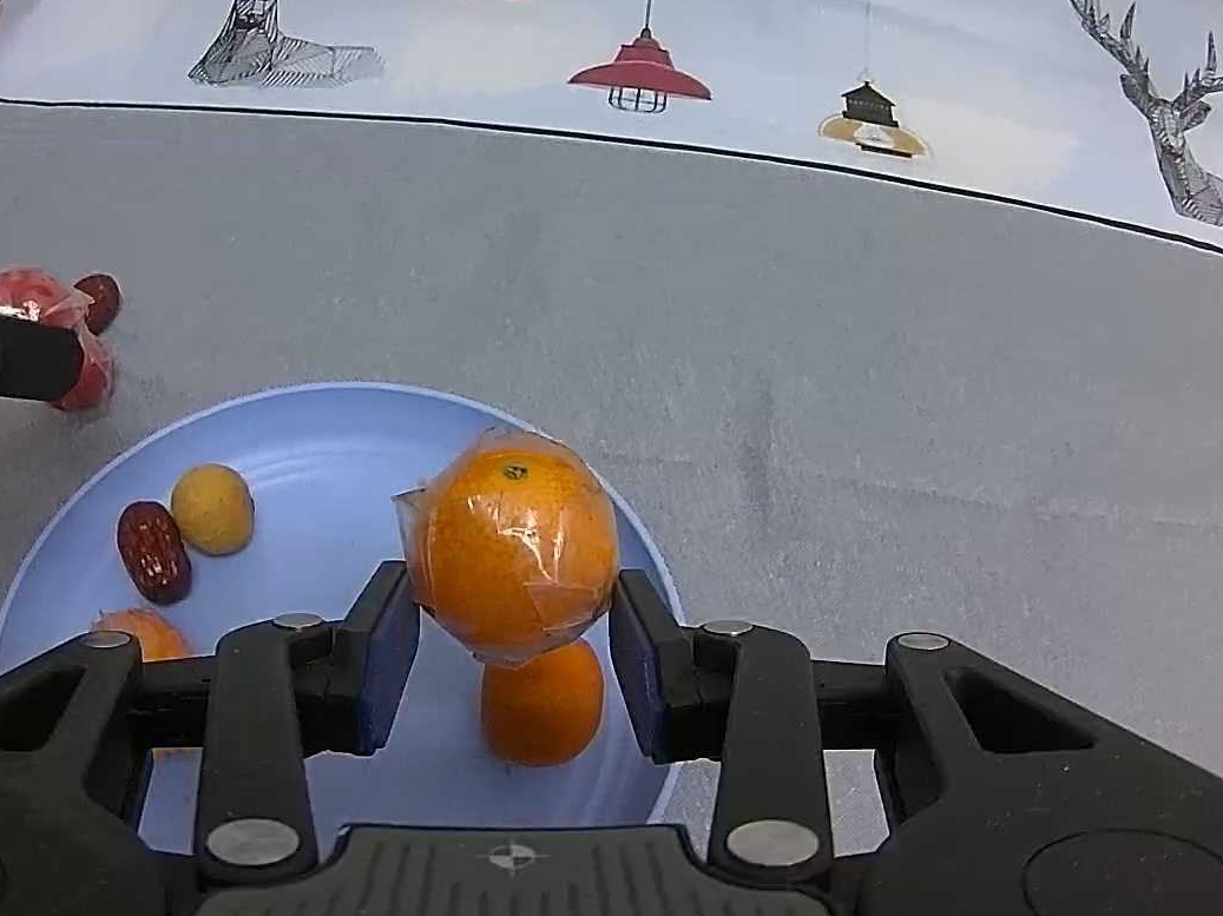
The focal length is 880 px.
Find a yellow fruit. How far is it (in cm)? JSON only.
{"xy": [214, 511], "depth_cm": 26.2}
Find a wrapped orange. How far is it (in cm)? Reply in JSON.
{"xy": [518, 552], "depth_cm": 13.1}
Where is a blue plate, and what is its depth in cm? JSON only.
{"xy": [335, 446], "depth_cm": 29.6}
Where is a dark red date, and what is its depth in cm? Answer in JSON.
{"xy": [155, 552], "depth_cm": 25.3}
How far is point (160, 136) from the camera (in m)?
0.458
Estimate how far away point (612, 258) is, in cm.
38.4
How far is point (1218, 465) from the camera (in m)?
0.299
